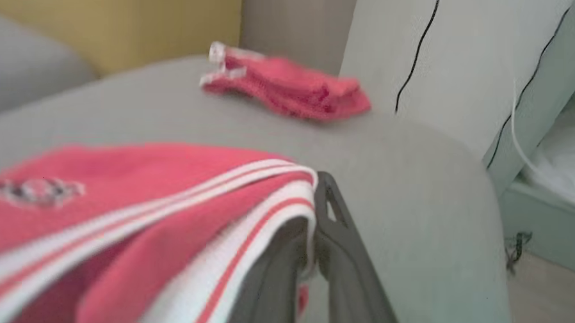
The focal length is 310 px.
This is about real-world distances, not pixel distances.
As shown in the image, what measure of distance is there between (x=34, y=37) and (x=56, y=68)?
122 millimetres

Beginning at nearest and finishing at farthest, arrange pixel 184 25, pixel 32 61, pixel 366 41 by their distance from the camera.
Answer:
pixel 32 61, pixel 184 25, pixel 366 41

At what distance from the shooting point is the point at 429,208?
30.1 centimetres

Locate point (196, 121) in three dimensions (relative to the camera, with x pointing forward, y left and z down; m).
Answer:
(0.343, 0.097, -0.043)

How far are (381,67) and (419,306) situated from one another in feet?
2.785

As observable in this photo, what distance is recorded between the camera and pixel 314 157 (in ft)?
1.089

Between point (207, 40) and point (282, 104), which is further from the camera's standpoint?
point (207, 40)

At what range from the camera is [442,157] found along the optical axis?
0.386 m

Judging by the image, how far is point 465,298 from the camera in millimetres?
222

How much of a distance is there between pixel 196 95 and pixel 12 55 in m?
0.340

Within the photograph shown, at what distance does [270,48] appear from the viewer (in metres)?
0.778

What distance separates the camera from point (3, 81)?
1.500 feet

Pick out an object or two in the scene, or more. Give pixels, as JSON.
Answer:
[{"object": "garment", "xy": [91, 201]}]

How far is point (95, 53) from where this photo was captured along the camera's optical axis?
575 mm

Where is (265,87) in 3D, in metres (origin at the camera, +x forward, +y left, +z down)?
(0.349, 0.024, -0.082)

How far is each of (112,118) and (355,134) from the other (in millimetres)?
276

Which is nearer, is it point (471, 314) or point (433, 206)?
point (471, 314)

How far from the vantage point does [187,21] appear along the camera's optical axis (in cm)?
62.1
